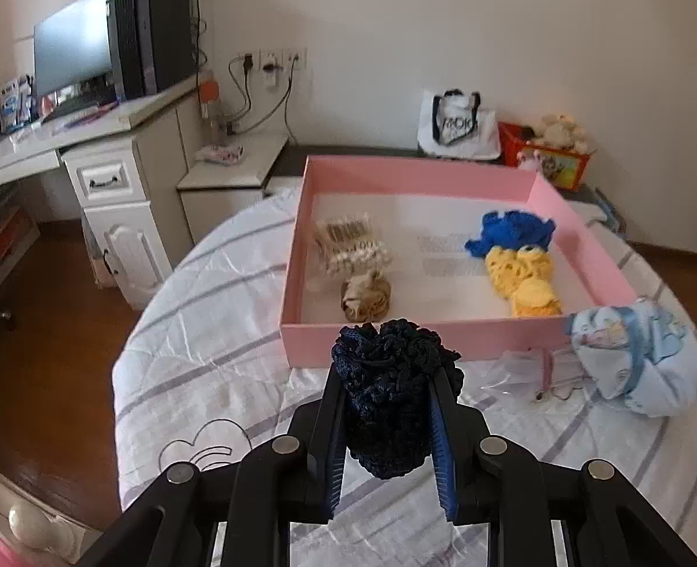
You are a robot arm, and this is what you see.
**Question:** How far away from the viewer does the pink box seen at (489, 339) sit?
**Answer:** 0.263 metres

**Question:** Is there a bed in this image? True or false?
**Answer:** true

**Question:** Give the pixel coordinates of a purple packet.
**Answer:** purple packet not found

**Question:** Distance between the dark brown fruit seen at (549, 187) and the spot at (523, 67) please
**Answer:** no dark brown fruit in this image

**Question:** What's the length of the vector from the spot at (81, 312) to the spot at (583, 303)?
**Answer:** 1.825 metres

